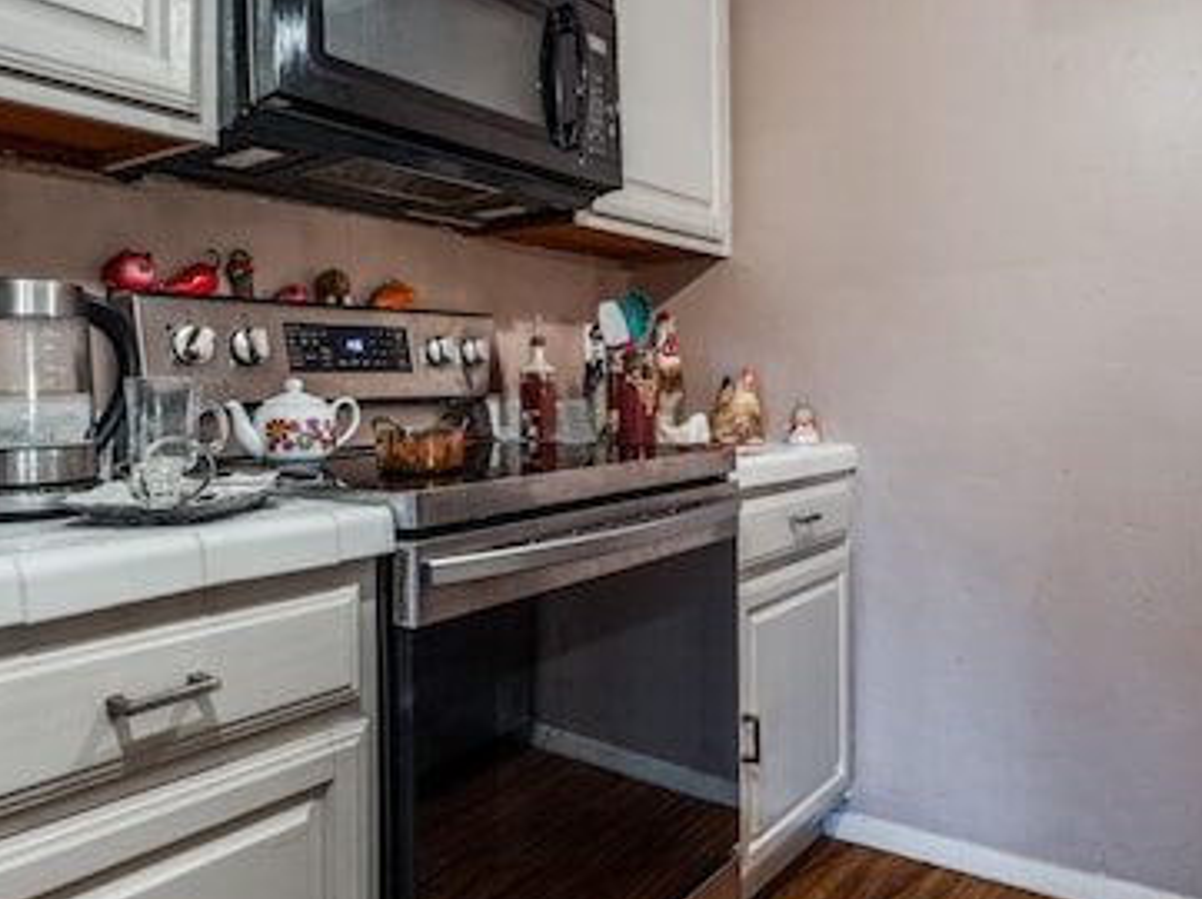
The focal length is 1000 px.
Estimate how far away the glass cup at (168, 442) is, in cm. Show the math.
Endpoints: (174, 377), (174, 508)
True span ≈ 16.8 cm
Apparent span = 508 − 377 = 131 px
Distance = focal length × true span ÷ apparent span = 1000 × 16.8 ÷ 131 = 128.2 cm
